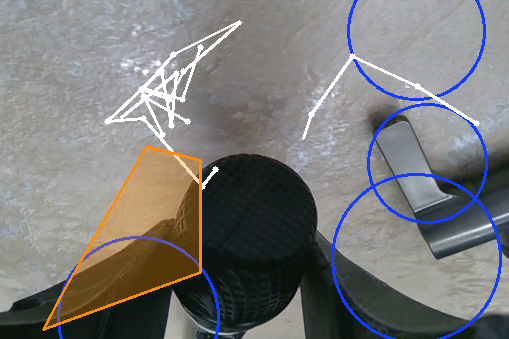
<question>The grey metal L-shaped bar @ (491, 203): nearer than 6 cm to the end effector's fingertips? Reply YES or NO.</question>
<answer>NO</answer>
